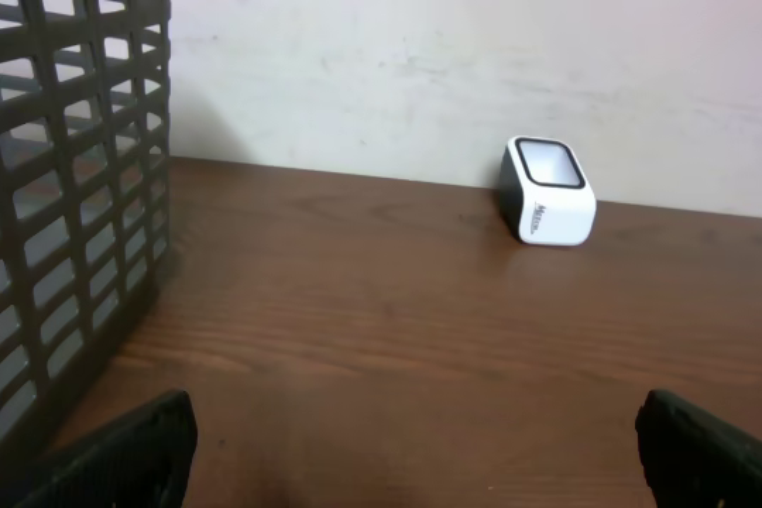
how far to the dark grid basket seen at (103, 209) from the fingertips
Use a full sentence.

The distance from the fingertips to the dark grid basket is 22.1 cm.

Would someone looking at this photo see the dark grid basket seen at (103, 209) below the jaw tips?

No.

